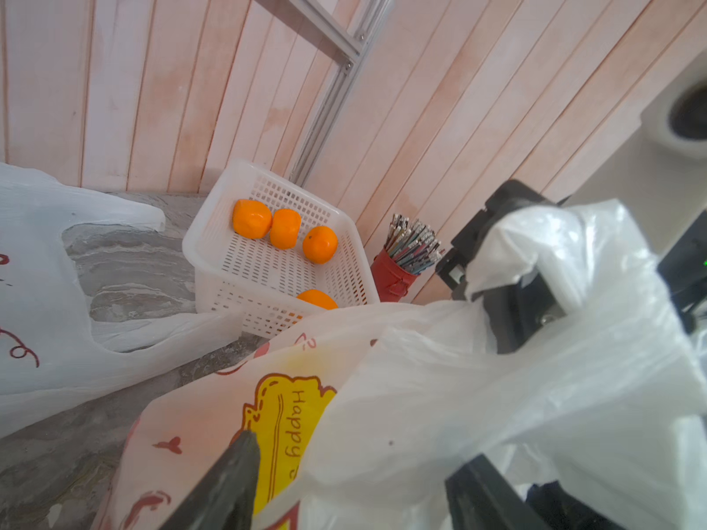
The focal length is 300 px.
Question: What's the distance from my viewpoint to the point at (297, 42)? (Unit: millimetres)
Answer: 600 mm

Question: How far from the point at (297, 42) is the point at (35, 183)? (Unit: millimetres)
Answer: 487 mm

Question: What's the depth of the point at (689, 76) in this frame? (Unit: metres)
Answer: 0.118 m

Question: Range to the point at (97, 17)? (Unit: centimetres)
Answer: 37.0 cm

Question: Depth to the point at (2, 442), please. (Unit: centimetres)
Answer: 20.7 cm

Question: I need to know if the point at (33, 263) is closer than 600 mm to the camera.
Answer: yes

